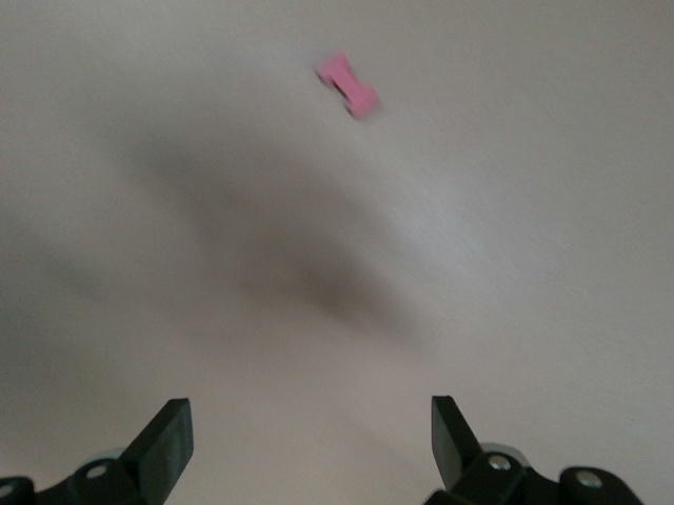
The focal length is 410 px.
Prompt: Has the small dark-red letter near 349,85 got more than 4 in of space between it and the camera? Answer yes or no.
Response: Yes.

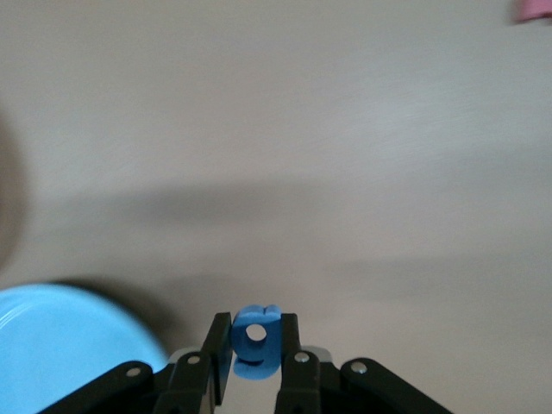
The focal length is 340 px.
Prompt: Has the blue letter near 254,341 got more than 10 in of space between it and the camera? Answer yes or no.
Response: No.

